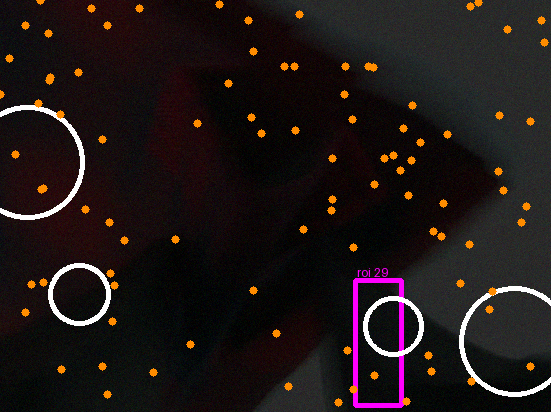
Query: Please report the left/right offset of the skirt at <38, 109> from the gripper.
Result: Left: 7.5 centimeters
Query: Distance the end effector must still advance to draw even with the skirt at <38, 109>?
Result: 7.1 centimeters
